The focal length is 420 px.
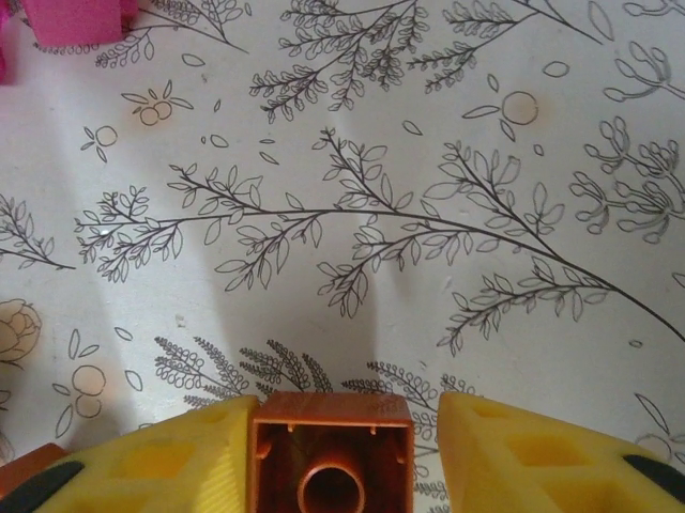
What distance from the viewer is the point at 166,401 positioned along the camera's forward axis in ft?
0.344

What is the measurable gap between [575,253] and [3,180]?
0.150 meters

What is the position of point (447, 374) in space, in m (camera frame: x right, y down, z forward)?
(0.025, 0.029, 0.102)

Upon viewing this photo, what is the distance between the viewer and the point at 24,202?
11.0 centimetres

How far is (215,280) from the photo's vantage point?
0.349 feet

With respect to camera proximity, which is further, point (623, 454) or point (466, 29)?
point (466, 29)

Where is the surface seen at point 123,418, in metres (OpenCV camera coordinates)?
(-0.056, 0.041, 0.105)

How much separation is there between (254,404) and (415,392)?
39mm

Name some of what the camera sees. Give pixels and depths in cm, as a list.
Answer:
- brown-orange lego (332, 454): 8.0 cm

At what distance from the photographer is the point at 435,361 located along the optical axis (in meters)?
0.102

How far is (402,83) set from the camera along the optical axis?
10.8cm

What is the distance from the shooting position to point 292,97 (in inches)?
4.28

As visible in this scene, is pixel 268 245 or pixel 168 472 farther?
pixel 268 245

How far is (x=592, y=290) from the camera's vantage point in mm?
102

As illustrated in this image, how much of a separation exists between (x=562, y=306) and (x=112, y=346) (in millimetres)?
114

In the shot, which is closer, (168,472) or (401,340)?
(168,472)

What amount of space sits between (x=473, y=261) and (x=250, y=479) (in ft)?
0.228

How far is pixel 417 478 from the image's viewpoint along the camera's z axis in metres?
0.101
